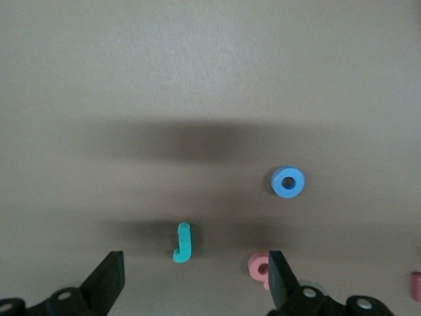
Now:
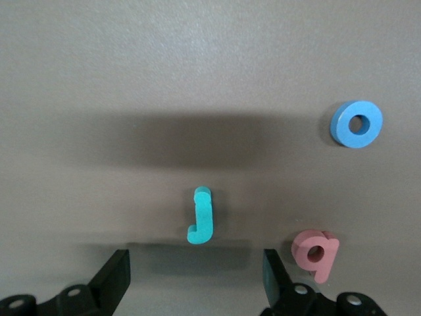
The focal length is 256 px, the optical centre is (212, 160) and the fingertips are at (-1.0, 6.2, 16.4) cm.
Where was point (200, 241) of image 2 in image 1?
[182, 260]
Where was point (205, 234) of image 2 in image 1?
[186, 255]
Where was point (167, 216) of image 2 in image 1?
[159, 243]
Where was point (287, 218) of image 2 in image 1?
[242, 243]
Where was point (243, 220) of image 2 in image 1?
[212, 245]
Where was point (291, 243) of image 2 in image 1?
[247, 261]
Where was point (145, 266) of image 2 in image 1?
[136, 279]
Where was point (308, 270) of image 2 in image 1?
[259, 280]
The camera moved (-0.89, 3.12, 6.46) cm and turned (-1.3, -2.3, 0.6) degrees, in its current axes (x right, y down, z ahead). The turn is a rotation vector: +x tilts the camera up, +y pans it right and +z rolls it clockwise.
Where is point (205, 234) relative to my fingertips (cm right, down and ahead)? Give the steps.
Same point in image 1: (186, 255)
Lens distortion: small, but the point shifts too little to triangulate reliably
Depth by eye ~ 14.6 cm
Right of the camera = (x - centre x) * depth / focal length = (205 - 212) * 14.6 / 256 = -0.4 cm
Down from the camera = (y - centre y) * depth / focal length = (234 - 160) * 14.6 / 256 = 4.2 cm
From the fingertips = (right, down, depth) - fingertips = (-0.4, 4.2, 14.6) - (-1.0, 6.2, 16.4) = (0.6, -2.0, -1.8) cm
Between the fingers? no
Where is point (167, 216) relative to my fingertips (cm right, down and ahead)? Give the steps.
Same point in image 1: (159, 243)
Lens distortion: small
With the camera's turn undone = (159, 243) rotated by (1.3, 2.3, -0.6) degrees = (171, 237)
Disparity in y = 237 - 216 = 21 px
Pixels from centre = 237 - 160 = 77 px
Depth = (focal length * move down - pixels from centre * move ahead) / disparity = (256 * 3.12 - 77 * 6.46) / 21 = (798.72 - 497.42) / 21 = 301.3 / 21 = 14.3 cm
Right of the camera = (x - centre x) * depth / focal length = (167 - 212) * 14.3 / 256 = -2.5 cm
Down from the camera = (y - centre y) * depth / focal length = (216 - 160) * 14.3 / 256 = 3.1 cm
From the fingertips = (right, down, depth) - fingertips = (-2.5, 3.1, 14.3) - (-1.0, 6.2, 16.4) = (-1.5, -3.1, -2.1) cm
Between the fingers? no
